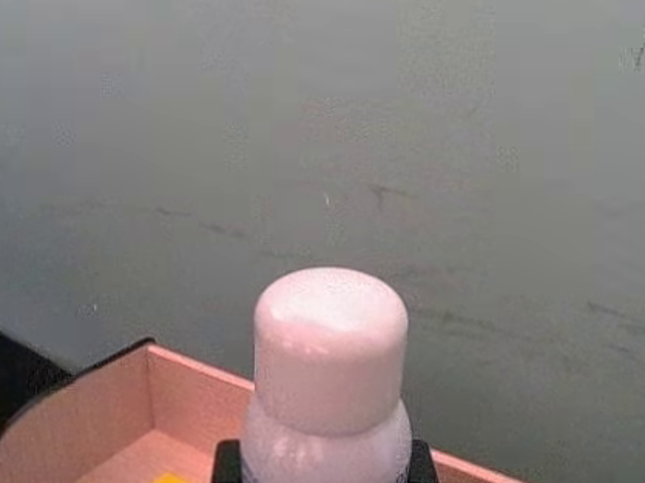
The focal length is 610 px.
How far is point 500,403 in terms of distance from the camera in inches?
12.05

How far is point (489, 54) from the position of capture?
26.5 cm

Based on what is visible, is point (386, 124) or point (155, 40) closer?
point (386, 124)

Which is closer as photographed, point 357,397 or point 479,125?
point 357,397

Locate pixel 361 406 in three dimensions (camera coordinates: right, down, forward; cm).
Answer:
(0.8, 3.4, 12.3)

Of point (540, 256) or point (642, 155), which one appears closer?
point (642, 155)

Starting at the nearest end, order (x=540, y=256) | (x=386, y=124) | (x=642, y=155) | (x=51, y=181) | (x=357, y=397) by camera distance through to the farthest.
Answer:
(x=357, y=397), (x=642, y=155), (x=540, y=256), (x=386, y=124), (x=51, y=181)

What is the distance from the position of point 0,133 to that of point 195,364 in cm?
33.9

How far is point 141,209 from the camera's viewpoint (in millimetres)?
433

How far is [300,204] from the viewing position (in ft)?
1.140

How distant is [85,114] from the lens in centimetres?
44.1

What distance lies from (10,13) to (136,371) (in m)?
0.319

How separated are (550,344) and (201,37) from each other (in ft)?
0.833

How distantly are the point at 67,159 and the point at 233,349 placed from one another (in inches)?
8.09

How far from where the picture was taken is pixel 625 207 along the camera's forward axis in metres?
0.250

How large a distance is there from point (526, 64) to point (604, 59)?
29 mm

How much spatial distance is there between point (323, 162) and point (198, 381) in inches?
5.26

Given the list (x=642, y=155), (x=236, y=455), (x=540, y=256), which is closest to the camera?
(x=236, y=455)

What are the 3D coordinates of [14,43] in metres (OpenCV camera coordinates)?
(-0.242, -0.156, 0.472)

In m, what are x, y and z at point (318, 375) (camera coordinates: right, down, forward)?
(-0.001, 0.027, 0.119)

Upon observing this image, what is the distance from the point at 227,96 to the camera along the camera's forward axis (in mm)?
358

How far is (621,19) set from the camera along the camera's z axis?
234 mm

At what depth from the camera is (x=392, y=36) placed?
0.946 feet
